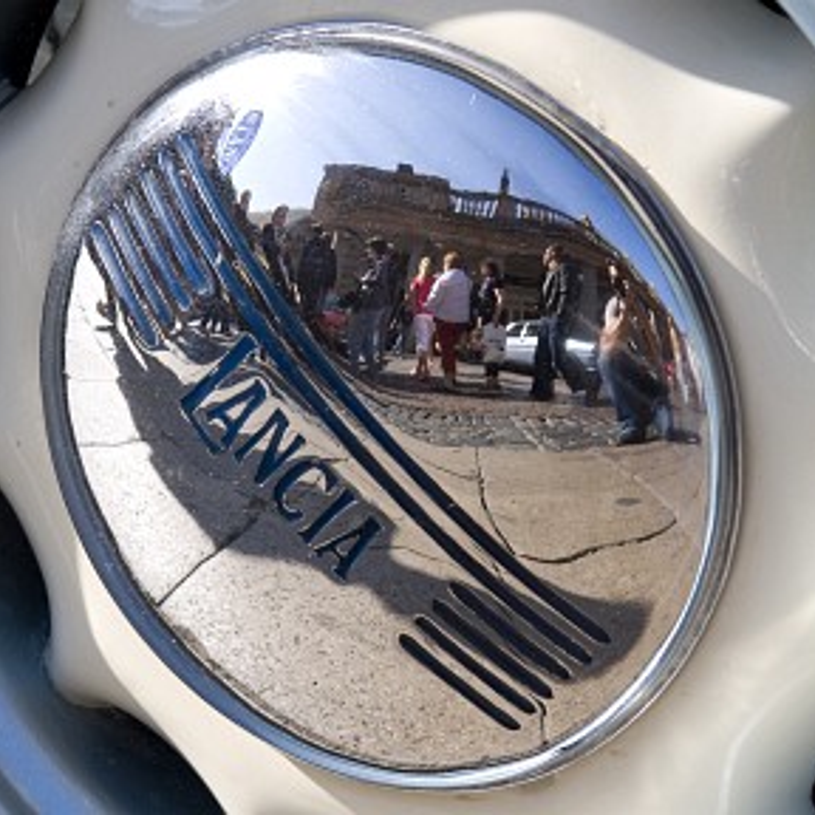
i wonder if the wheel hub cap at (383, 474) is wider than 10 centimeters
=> Yes
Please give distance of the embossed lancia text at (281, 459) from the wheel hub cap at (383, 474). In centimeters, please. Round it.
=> It comes to 3 centimeters.
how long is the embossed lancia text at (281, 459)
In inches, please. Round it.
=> Roughly 3 inches.
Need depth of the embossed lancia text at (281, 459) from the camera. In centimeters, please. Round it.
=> That's 70 centimeters.
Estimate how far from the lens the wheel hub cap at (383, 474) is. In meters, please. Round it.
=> Roughly 0.69 meters.
